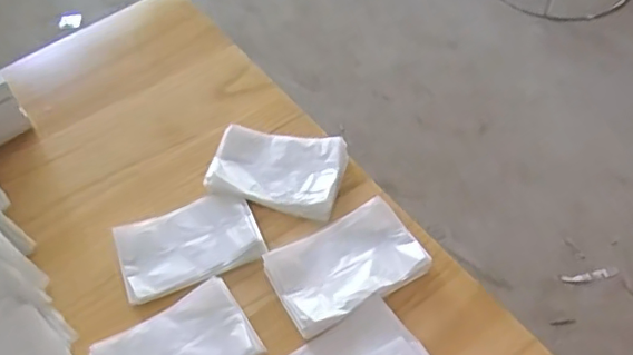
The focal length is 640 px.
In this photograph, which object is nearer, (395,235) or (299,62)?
(395,235)

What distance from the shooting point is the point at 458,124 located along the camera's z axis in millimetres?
1254

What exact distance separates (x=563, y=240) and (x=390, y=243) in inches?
24.66

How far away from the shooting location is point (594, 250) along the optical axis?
1080 mm

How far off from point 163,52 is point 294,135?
0.217 meters

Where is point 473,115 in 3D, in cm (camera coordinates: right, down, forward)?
(30.5, -12.2, 125.8)

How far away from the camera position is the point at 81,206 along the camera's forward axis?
2.068ft

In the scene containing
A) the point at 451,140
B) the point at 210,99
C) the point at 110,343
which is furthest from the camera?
the point at 451,140

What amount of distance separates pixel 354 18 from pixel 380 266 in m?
1.024

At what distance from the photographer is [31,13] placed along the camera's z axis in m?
1.486

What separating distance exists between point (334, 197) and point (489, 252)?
56.8cm

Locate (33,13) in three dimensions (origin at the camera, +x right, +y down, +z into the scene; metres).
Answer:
(-0.678, -0.394, 1.485)

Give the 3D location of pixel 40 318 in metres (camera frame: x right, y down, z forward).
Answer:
(-0.240, 0.123, 0.542)

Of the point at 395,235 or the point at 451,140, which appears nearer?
the point at 395,235

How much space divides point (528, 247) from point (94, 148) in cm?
74.5

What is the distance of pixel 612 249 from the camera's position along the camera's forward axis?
1073 millimetres

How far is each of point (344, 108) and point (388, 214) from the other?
717 millimetres

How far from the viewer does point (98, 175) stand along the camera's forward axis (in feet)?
2.141

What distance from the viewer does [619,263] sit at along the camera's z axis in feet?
3.486

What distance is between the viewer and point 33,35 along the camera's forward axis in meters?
1.450

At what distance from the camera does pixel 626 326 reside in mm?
1012

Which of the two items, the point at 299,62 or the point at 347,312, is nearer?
the point at 347,312

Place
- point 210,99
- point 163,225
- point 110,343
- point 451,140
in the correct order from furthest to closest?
point 451,140, point 210,99, point 163,225, point 110,343
